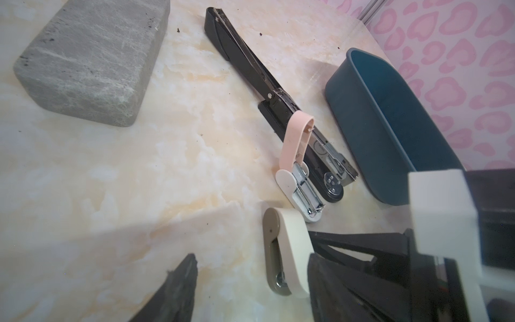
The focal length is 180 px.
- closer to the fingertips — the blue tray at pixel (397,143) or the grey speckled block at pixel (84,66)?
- The grey speckled block
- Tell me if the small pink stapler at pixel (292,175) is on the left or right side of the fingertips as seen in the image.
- Right
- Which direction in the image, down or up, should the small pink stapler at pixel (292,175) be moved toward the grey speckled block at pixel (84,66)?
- Up
